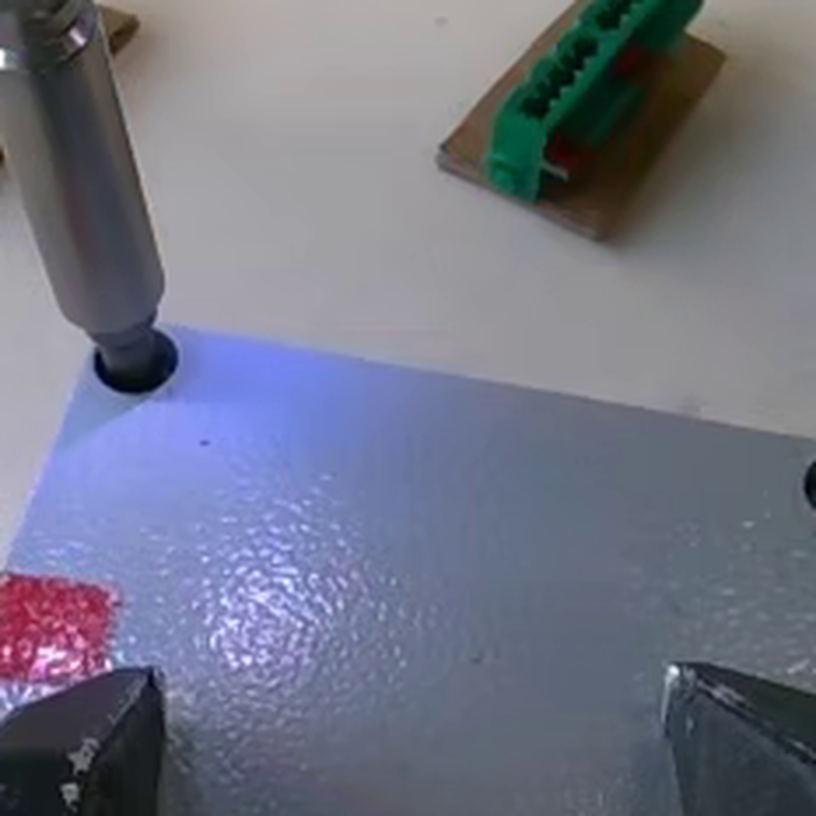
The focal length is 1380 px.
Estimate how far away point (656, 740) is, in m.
0.099
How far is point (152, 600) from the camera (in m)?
0.105
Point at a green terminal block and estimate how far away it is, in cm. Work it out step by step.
Position in the image: (579, 92)
Edge pixels: (567, 36), (642, 99)
Size in the image = sqrt((642 - 567)**2 + (99 - 36)**2) = 98 px
Physical size ~ 1.4 cm
Depth = focal length * physical size / size in the image = 1380 * 1.4 / 98 = 19.7 cm
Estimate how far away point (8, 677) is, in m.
0.103
